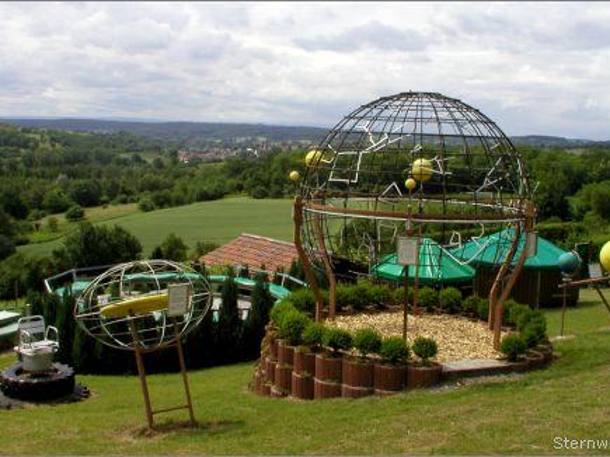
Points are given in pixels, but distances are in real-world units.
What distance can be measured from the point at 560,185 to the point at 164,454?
137 ft

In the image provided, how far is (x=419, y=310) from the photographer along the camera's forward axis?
47.3ft

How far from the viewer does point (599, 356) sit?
1121cm

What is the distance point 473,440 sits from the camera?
7269 mm

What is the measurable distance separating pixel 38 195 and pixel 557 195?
55419 millimetres

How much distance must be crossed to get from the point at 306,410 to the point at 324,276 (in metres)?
8.92

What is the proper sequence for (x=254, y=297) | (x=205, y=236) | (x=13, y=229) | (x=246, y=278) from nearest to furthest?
(x=254, y=297) → (x=246, y=278) → (x=205, y=236) → (x=13, y=229)

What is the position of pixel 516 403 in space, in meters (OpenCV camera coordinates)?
(2.65, 2.19, 8.72)

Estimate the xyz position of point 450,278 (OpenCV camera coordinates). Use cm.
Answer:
(405, 138, 1935)

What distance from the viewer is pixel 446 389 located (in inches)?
388

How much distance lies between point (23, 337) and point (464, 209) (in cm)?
1255

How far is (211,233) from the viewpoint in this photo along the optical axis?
49.2 meters

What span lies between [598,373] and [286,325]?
4731 mm

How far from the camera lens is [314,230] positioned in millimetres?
13671

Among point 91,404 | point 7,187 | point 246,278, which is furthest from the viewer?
point 7,187

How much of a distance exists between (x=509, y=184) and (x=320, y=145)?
3410mm

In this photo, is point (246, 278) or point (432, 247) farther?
point (246, 278)

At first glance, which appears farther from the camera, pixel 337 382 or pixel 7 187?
pixel 7 187

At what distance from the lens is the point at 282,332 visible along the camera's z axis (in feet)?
37.9

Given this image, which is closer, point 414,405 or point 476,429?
point 476,429

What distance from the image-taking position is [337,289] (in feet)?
46.3

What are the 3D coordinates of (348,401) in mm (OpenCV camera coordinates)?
(620, 2466, 9926)

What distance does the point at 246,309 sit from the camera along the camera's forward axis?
62.0ft
